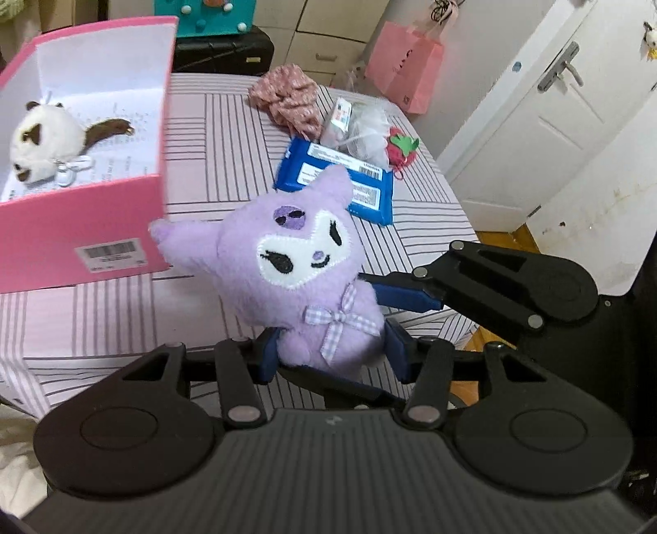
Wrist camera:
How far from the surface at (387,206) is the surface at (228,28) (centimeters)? About 79.2 cm apart.
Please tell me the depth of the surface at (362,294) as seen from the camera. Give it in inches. Somewhere near 5.8 in.
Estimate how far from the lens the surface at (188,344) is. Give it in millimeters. Its depth is about 199 mm.
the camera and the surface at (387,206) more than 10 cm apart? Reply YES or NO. YES
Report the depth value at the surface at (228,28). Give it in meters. I'd say 0.684 m.
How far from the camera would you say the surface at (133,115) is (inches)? Close to 11.2 in.
